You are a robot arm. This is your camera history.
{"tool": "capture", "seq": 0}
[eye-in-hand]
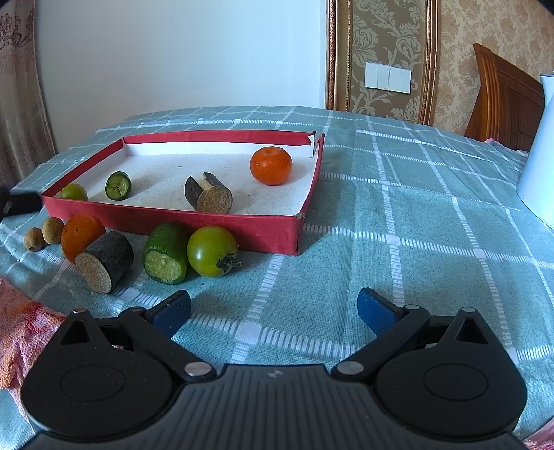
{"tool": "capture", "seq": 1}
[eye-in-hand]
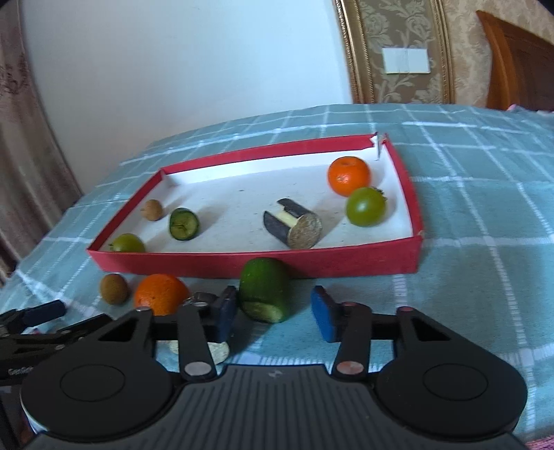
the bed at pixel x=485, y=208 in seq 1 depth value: 18.9 cm
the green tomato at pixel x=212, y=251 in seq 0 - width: 3.3 cm
